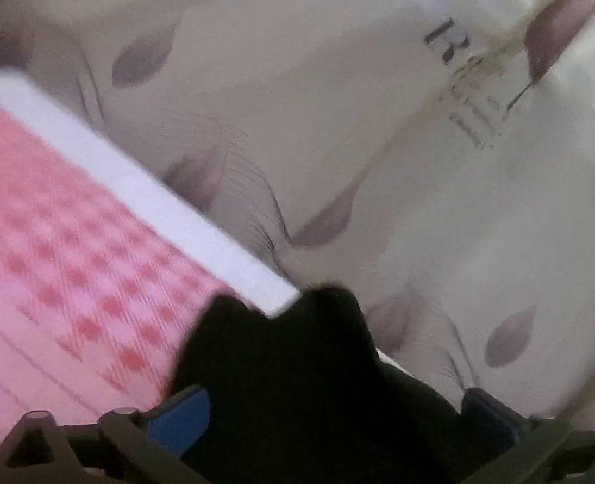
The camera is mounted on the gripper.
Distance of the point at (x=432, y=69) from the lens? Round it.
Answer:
Approx. 14 in
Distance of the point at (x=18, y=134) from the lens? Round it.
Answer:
Approx. 10 in
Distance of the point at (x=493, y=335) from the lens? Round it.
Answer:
Approx. 16 in
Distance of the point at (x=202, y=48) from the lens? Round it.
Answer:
Approx. 14 in
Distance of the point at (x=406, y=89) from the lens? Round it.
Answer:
Approx. 14 in
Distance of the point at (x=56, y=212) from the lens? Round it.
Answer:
Approx. 9 in
